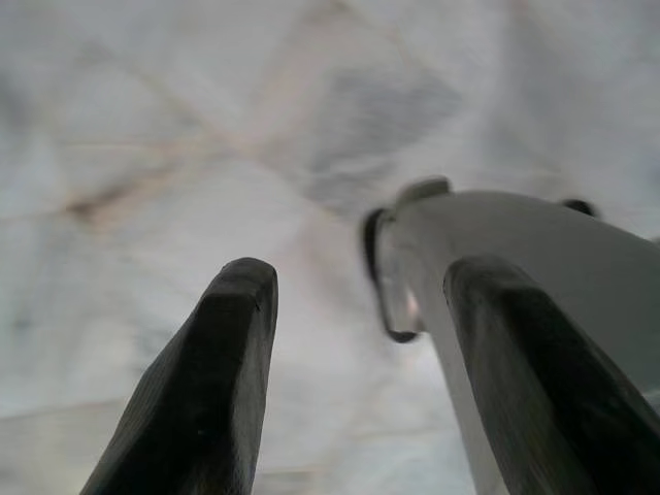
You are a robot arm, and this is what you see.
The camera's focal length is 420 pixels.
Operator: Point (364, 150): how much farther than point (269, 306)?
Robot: 20 inches.
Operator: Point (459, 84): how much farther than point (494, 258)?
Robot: 20 inches.
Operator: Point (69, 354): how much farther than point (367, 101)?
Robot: 7 inches.
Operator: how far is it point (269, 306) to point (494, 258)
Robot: 2 inches.
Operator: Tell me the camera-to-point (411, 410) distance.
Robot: 26 inches.
